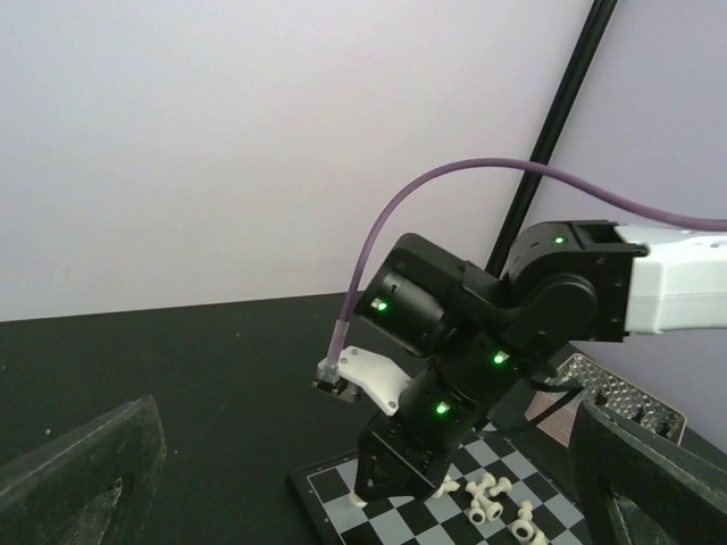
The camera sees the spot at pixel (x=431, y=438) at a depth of 323 millimetres.
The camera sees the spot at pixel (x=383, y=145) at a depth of 741 millimetres.
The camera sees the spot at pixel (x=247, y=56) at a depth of 566 millimetres.
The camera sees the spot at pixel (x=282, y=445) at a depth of 479 millimetres.
